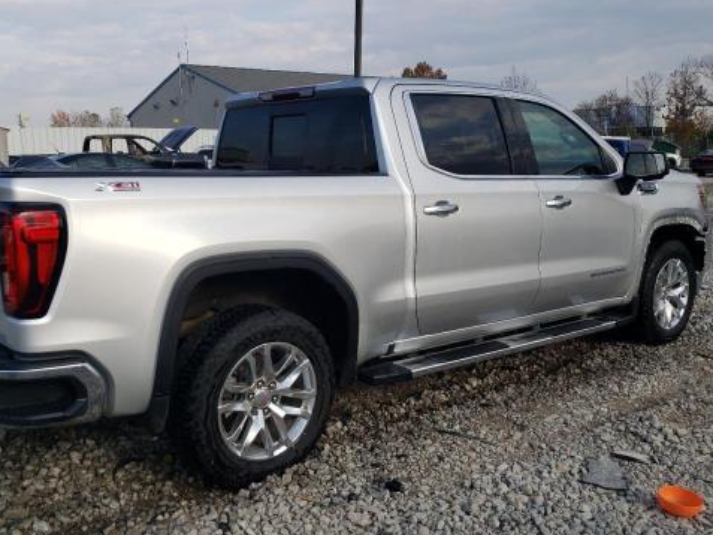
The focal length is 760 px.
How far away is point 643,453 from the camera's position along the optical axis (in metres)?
3.93

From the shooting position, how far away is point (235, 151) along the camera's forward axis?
16.0ft

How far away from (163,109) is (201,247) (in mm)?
46492

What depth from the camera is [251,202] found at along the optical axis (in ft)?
10.8

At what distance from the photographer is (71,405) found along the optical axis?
2.88 meters

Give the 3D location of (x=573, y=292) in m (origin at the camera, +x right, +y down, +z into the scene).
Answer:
(1.37, 0.16, 4.91)

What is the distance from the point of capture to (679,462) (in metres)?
3.81

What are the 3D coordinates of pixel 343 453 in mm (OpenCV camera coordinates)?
(-70, 957, 3881)

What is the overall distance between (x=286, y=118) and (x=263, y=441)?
198 cm

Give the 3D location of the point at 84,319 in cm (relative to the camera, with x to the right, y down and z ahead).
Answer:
(-104, 20, 282)

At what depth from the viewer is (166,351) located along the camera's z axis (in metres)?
3.05

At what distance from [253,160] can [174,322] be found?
1888mm

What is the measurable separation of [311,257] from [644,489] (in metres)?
1.85

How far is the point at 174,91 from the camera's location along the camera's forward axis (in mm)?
45848

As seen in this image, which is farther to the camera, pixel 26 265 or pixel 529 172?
pixel 529 172

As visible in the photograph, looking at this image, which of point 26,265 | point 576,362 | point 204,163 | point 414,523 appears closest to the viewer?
point 26,265

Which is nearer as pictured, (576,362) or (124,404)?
(124,404)

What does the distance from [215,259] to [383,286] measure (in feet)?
3.18

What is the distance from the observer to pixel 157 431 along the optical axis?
319 centimetres

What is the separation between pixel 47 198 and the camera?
272 centimetres

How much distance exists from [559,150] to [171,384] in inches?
118

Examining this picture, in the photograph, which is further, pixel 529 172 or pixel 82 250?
pixel 529 172

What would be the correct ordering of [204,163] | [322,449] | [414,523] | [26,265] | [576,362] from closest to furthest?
[26,265] < [414,523] < [322,449] < [576,362] < [204,163]
